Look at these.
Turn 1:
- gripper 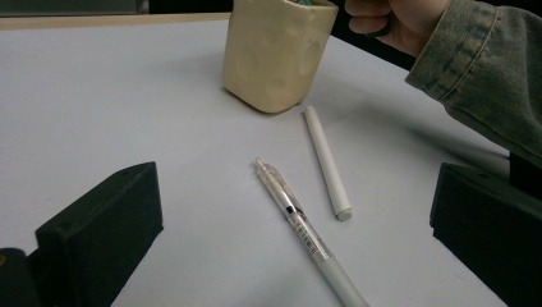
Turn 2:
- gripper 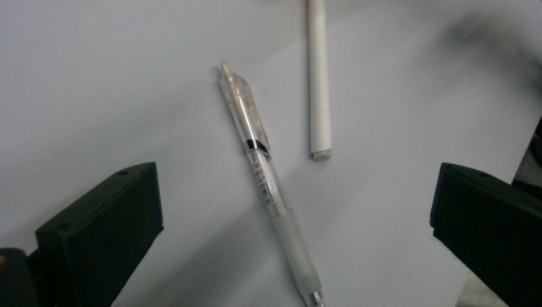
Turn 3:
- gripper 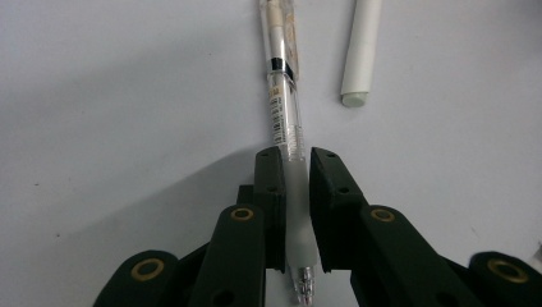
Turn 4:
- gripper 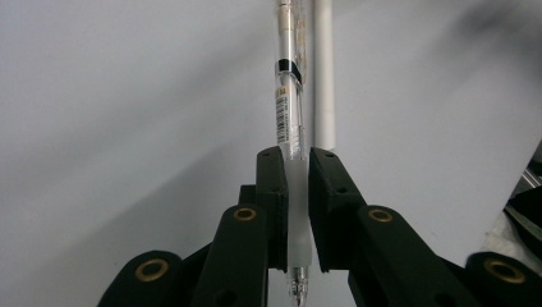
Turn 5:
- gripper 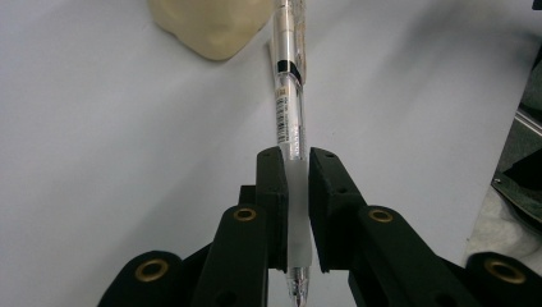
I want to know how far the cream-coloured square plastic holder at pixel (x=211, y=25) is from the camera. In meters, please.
0.185m
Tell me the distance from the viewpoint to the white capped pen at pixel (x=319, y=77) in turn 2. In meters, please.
0.181m
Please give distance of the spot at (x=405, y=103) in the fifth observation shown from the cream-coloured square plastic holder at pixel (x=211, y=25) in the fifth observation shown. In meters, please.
0.176m
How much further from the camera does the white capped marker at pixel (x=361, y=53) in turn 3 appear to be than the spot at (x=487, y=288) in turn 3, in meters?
0.072m
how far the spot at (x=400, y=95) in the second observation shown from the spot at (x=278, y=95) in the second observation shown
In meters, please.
0.105m
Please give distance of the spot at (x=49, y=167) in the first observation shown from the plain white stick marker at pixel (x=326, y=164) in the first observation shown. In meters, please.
0.203m
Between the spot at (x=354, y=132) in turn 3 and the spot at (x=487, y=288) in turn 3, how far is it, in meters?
0.085m
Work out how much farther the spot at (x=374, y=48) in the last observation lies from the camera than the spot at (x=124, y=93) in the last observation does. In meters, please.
0.056m
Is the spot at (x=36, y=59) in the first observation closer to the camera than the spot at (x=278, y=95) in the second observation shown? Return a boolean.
false
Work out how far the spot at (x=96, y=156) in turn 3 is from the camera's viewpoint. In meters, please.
0.098m
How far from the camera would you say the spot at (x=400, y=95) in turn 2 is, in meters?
0.218m
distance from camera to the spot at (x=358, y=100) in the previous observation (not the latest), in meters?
0.198m
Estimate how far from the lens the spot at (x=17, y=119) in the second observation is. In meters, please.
0.128m
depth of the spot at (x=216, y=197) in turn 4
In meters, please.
0.152m
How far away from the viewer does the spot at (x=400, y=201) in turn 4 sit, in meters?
0.182m
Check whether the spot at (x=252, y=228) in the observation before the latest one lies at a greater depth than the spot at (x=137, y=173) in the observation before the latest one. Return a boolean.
false
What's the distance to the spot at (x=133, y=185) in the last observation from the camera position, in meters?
0.185m
